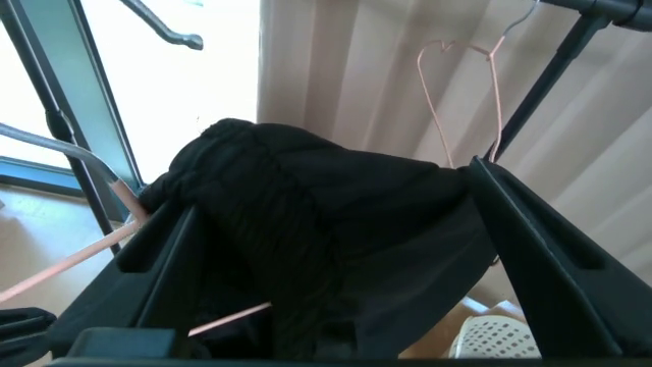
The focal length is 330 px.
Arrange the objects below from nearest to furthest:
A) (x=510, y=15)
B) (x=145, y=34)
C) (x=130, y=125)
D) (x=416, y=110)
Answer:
1. (x=510, y=15)
2. (x=416, y=110)
3. (x=145, y=34)
4. (x=130, y=125)

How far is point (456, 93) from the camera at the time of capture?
26.57 inches

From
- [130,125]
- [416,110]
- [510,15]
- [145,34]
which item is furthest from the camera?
[130,125]

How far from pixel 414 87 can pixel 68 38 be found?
96.4 centimetres

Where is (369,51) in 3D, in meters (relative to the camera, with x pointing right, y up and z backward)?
(0.092, 0.259, -0.647)

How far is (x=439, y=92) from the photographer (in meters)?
0.668

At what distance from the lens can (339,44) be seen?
0.649 metres

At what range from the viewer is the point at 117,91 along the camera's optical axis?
44.41 inches

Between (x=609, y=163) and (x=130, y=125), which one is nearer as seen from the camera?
(x=609, y=163)

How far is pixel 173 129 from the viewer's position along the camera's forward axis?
1.227 metres

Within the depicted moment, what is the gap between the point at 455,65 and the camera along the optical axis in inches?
24.87

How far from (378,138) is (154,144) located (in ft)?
3.043

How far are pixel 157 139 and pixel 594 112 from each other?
1.333 metres

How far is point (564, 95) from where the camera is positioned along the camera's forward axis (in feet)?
2.040

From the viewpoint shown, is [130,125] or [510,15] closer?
[510,15]

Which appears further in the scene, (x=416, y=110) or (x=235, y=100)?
(x=235, y=100)

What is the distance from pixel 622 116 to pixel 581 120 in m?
0.074

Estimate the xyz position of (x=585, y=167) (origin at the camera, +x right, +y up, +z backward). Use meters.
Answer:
(0.601, 0.035, -0.741)

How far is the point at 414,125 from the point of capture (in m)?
0.734

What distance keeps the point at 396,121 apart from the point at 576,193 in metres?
0.486

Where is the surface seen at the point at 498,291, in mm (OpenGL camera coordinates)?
(650, -398, -1199)

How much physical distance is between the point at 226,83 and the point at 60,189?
0.974m

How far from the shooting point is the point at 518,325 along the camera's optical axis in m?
0.978
